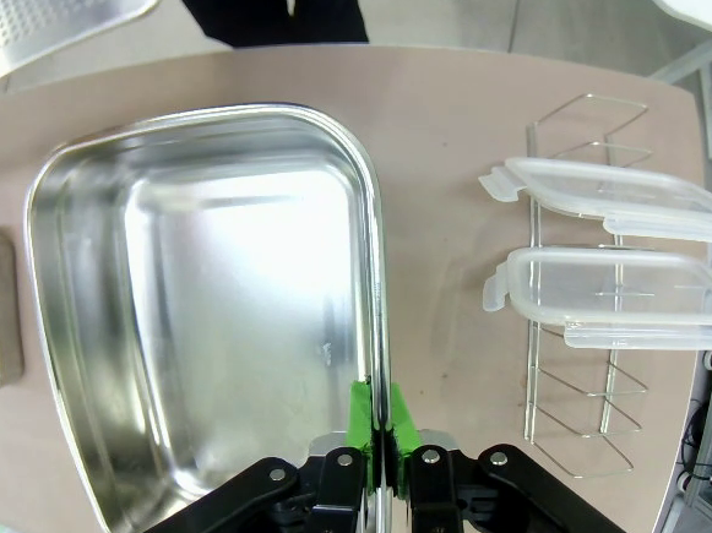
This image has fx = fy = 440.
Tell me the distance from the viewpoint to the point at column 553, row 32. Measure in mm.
1225 millimeters
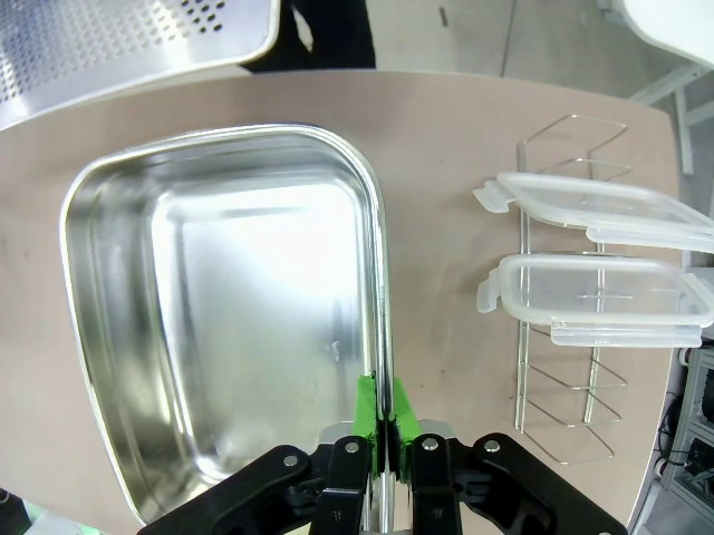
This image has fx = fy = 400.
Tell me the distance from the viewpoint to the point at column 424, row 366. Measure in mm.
393 millimeters
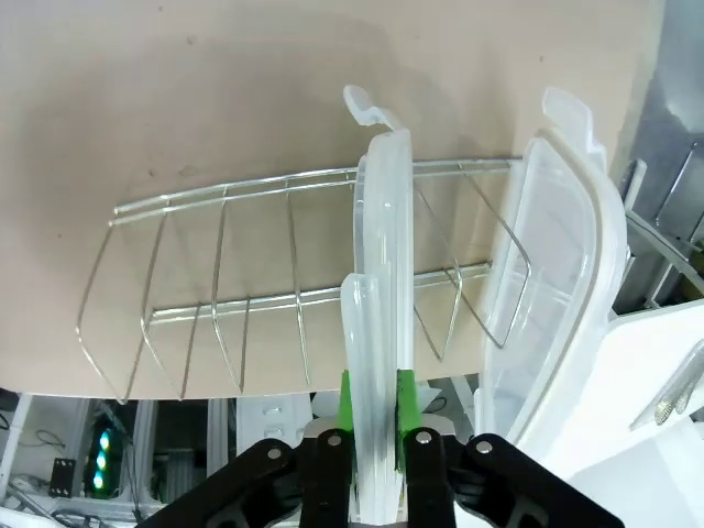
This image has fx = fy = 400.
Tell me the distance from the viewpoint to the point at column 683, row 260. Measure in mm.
1248 millimeters
